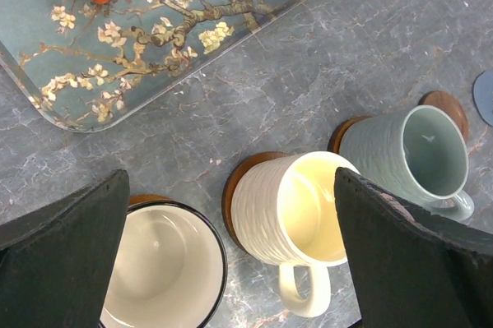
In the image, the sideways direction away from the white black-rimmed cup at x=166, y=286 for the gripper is right.
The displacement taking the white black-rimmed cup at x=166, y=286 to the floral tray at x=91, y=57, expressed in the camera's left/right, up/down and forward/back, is 7 centimetres to the left, 20 centimetres up and 3 centimetres forward.
